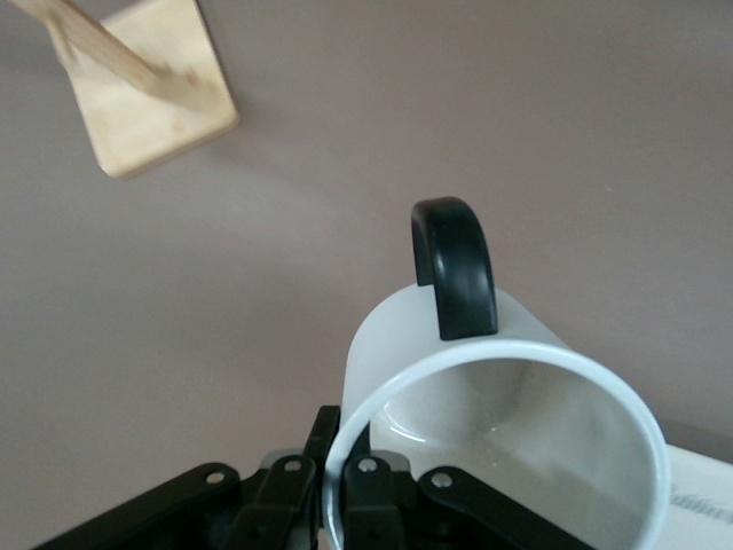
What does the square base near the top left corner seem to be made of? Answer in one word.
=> Wood
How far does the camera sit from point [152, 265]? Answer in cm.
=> Depth: 47.6 cm.
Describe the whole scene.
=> A black gripper is holding the rim of a white mug with a black handle, and the mug looks empty. Behind it is a plain greyish-brown surface. A light wooden object with a square base and a post is at the top left, and part of something white with faint writing shows at the lower right.
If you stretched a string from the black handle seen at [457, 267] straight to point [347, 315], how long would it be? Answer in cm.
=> ~33.2 cm
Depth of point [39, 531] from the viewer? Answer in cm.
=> Looks like 48.5 cm.
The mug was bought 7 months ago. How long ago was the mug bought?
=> The mug was bought 7 months ago.
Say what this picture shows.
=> A black gripper holds a white mug with a black handle over a plain greyish-brown surface, with a wooden stand-like object nearby.
